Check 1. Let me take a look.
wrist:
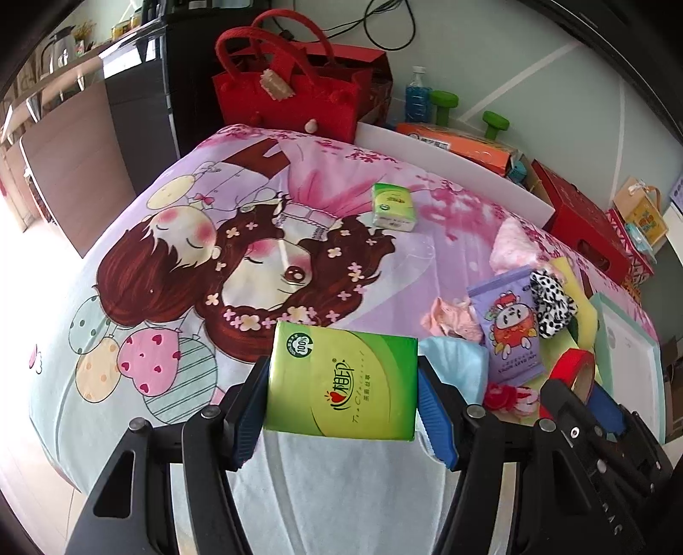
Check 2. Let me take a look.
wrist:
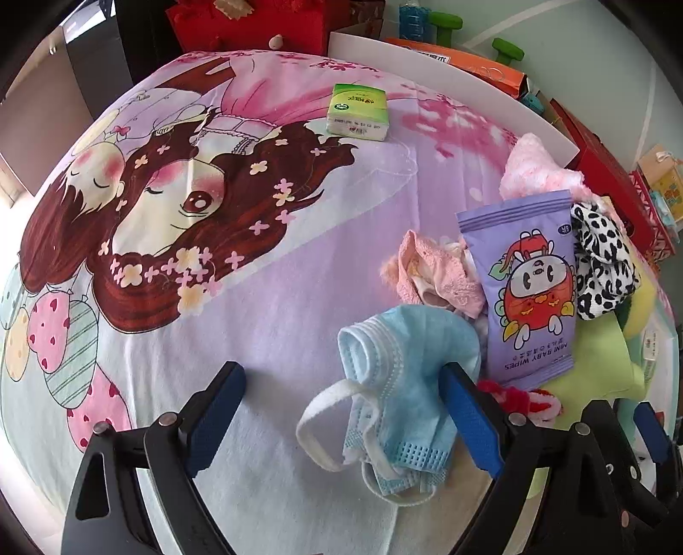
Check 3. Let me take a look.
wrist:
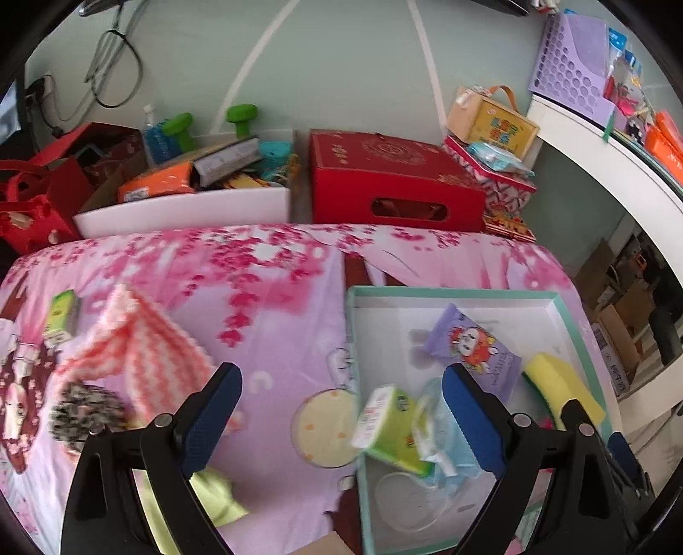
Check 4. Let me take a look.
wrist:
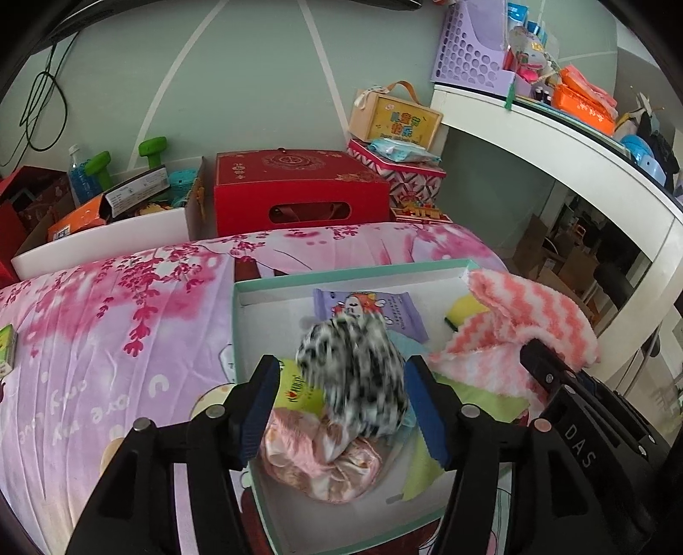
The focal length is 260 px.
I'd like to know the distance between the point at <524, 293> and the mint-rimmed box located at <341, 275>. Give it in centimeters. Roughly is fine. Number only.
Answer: 18
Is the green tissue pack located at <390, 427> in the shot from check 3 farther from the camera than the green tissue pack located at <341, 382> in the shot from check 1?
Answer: Yes
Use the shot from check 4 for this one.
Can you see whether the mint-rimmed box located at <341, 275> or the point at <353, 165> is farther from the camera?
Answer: point at <353, 165>
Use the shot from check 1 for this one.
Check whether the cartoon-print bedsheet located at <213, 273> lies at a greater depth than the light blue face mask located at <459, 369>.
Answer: Yes
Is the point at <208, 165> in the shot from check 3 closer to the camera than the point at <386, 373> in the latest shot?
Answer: No
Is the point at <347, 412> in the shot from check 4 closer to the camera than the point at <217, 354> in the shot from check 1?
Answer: Yes
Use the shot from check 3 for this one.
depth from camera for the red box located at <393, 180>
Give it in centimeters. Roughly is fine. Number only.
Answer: 40
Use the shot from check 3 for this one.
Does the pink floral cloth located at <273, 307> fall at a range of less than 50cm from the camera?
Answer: Yes
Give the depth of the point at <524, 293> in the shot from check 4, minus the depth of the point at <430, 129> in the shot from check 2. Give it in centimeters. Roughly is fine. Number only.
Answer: -7
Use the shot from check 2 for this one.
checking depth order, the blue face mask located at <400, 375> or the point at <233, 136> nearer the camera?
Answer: blue face mask located at <400, 375>
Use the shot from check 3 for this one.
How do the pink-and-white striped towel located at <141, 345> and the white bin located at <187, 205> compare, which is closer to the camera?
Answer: pink-and-white striped towel
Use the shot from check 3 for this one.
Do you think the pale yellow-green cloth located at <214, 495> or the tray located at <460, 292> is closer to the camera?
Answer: pale yellow-green cloth
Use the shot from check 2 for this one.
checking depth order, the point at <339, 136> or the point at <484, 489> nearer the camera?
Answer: point at <484, 489>
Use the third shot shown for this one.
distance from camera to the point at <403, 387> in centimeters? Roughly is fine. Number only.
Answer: 21
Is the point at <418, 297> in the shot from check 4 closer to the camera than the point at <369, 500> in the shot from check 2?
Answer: No
